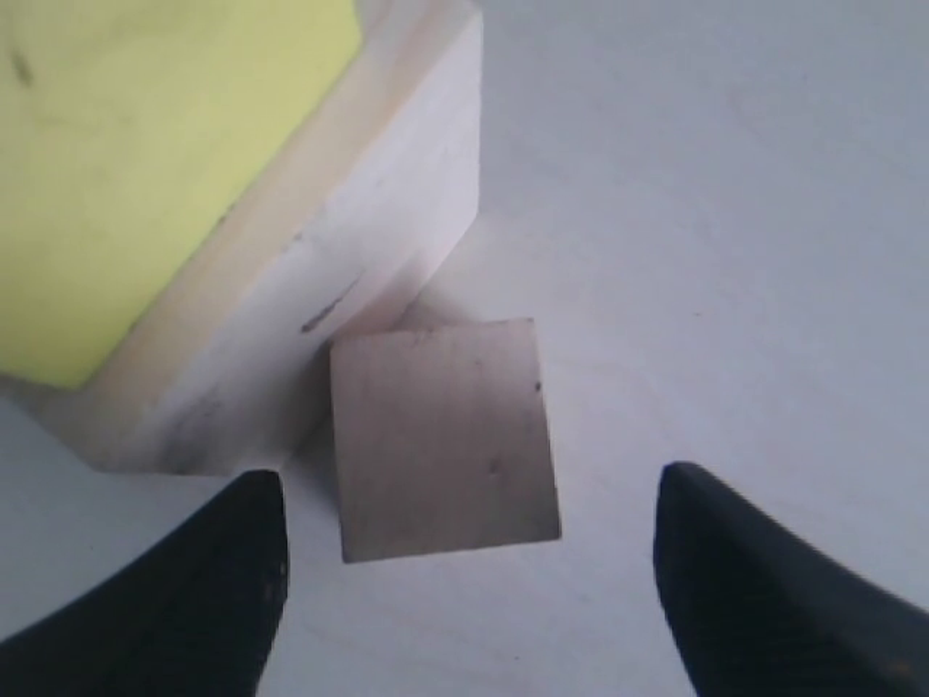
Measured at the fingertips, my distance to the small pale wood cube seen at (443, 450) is 0.5 inches.
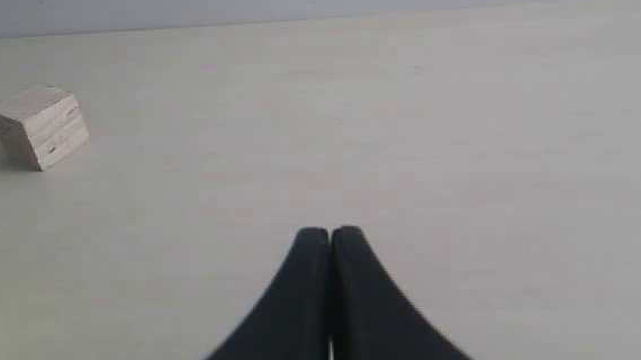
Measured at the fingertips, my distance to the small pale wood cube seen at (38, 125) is 15.7 inches.
